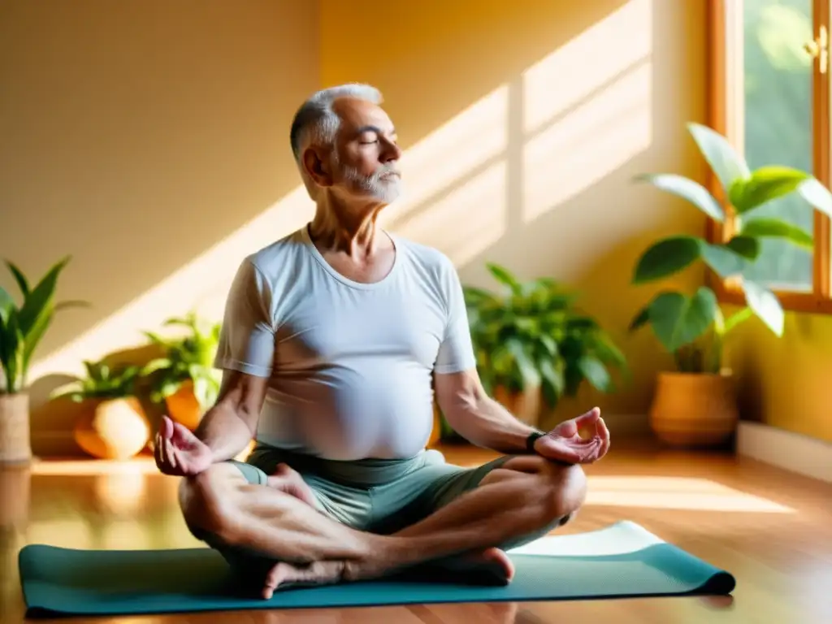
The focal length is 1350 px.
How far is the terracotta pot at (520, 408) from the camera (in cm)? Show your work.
Edge pixels: (493, 396), (541, 396)
Real size ≈ 20.0 cm
Size in pixels = 541 - 493 = 48 px
Depth = focal length · real size / size in pixels = 1350 · 20.0 / 48 = 562.5 cm
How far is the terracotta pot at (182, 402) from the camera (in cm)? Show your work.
Edge pixels: (181, 384), (196, 428)
Real size ≈ 19.3 cm
Size in pixels = √((196 - 181)² + (428 - 384)²) = 46 px
Depth = focal length · real size / size in pixels = 1350 · 19.3 / 46 = 566.4 cm
